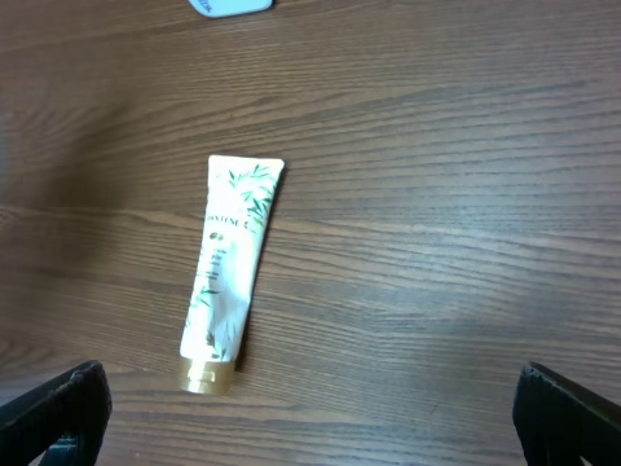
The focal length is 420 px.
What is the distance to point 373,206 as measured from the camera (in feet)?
1.203

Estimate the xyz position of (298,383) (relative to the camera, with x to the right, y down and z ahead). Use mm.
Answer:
(-11, 133, 371)

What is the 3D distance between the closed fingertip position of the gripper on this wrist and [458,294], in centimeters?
26.8

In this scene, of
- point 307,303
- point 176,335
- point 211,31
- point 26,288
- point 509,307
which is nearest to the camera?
point 509,307

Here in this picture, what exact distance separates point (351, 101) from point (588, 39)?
0.192 metres

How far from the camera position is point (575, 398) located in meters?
0.075

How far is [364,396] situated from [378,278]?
9.9cm

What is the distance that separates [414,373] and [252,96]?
30.0 centimetres

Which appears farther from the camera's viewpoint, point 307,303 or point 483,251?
point 307,303

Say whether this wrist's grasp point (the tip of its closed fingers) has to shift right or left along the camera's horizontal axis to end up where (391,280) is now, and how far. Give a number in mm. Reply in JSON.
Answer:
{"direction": "right", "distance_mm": 69}

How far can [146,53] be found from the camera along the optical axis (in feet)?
1.558

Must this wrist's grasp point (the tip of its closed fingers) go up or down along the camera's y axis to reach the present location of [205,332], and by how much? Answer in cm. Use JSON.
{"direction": "down", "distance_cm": 4.7}

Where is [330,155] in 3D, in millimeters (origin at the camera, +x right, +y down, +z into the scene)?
(19, -71, 385)

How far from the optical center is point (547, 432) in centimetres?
8.2

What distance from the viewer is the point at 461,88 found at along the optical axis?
0.353m

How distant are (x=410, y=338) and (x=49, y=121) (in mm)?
495

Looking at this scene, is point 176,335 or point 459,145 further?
point 176,335

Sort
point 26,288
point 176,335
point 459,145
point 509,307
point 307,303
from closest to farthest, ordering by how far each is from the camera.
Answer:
1. point 509,307
2. point 459,145
3. point 307,303
4. point 176,335
5. point 26,288

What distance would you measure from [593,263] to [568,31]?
18.4 cm

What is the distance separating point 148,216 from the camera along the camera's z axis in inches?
17.59

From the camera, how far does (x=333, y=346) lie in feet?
1.196

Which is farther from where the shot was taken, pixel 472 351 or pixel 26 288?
pixel 26 288

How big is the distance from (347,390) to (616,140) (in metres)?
0.286

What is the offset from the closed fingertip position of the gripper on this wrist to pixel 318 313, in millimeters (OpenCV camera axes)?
(8, 37, 277)

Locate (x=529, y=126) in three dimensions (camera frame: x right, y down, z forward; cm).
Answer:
(17.5, -8.5, 33.2)

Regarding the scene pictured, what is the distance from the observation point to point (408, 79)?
1.211ft

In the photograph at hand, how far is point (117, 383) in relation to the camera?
436 millimetres
